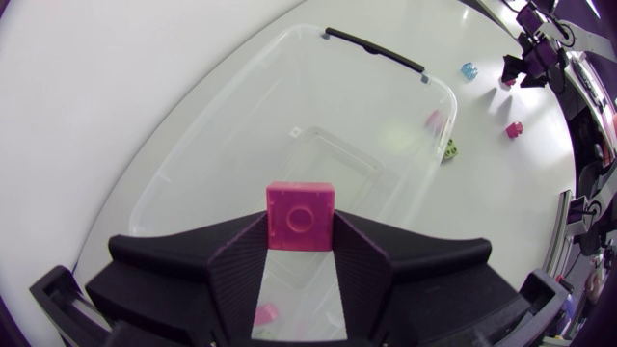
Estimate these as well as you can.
> How far off is point x=295, y=271 from whoever took this picture, in cm? Round it.
About 28 centimetres
> the camera and point x=312, y=42 less than 40 centimetres apart? Return a boolean.
True
> Estimate the camera's range to point x=289, y=302. I need it in cm. Round it.
About 27 centimetres
> how far away is point x=167, y=96 from the camera in this shot
I need it in cm. Round it.
About 40 centimetres
